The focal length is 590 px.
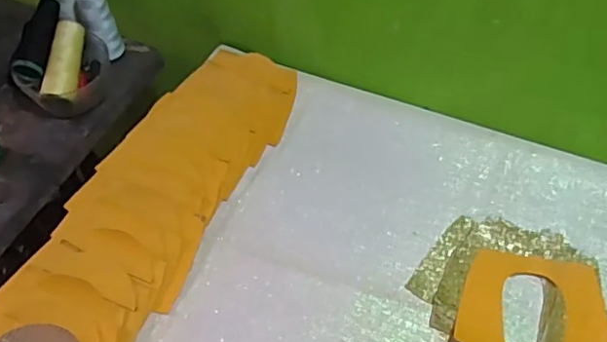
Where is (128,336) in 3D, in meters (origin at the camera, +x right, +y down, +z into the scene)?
(-0.182, 0.172, 0.594)

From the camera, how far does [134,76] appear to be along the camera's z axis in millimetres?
842

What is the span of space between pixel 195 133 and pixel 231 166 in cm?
6.4

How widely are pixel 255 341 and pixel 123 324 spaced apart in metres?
0.14

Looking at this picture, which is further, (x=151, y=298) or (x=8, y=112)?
(x=8, y=112)

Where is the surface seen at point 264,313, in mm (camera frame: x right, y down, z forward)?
(-42, 150, 610)

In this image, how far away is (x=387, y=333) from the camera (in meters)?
0.59

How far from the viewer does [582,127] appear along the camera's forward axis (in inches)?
27.79

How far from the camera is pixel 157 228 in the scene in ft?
2.16

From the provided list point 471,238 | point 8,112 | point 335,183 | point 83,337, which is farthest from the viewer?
point 8,112

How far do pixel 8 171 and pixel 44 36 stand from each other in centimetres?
18.3

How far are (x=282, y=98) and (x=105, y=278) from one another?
0.33 metres

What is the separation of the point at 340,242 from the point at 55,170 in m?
0.38

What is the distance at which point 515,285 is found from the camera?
24.26 inches

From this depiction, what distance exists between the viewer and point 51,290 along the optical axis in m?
0.61

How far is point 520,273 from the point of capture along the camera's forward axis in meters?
0.62

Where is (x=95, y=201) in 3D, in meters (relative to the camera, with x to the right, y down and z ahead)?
(-0.239, 0.035, 0.668)

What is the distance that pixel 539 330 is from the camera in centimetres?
58.7

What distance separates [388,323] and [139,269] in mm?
273

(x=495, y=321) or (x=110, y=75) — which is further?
(x=110, y=75)

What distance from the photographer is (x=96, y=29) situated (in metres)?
0.82

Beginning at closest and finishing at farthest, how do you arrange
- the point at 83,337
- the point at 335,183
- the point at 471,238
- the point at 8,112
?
1. the point at 83,337
2. the point at 471,238
3. the point at 335,183
4. the point at 8,112

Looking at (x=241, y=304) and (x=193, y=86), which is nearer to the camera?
(x=241, y=304)
